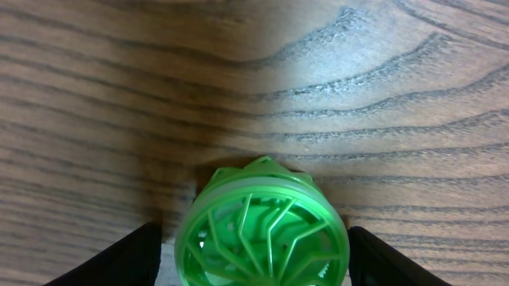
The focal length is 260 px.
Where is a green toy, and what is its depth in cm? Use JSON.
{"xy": [262, 237], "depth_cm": 7.4}
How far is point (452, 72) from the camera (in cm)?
8.6
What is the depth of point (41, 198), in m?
0.095
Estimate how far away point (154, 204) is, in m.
0.097
